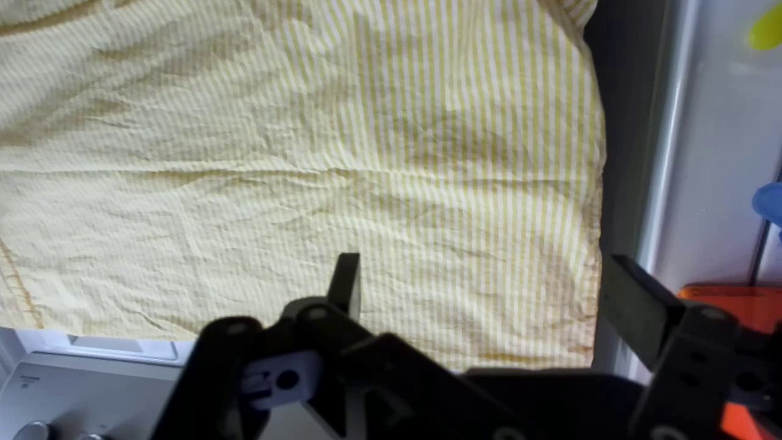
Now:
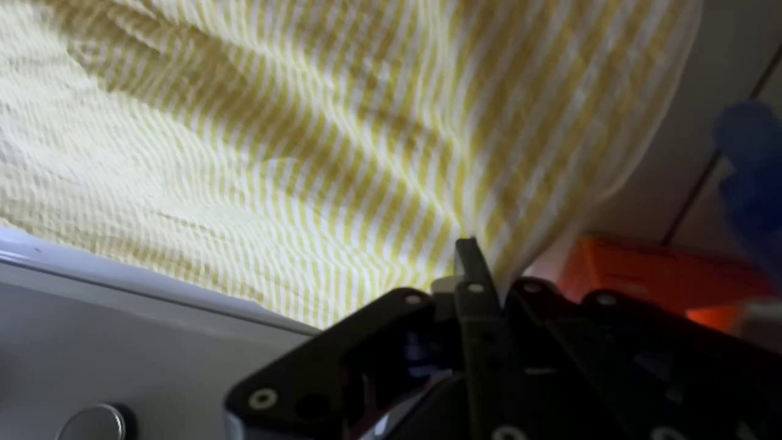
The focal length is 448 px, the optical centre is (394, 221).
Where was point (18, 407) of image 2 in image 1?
out of view
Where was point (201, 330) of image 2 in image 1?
hidden
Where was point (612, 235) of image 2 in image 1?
[705, 282]
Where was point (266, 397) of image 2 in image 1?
on the gripper
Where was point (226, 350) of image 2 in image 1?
hidden
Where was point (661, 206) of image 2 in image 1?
[739, 254]
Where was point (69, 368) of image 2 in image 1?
out of view
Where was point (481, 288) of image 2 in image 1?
on the gripper
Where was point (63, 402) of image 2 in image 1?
out of view
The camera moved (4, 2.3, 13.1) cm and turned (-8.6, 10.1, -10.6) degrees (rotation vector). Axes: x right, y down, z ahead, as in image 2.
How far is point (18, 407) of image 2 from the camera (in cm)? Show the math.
Match in image 1: out of view, so can't triangulate
Depth ≈ 35.4 cm
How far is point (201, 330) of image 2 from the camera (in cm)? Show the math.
Match in image 1: hidden, so can't triangulate
Depth ≈ 38.4 cm
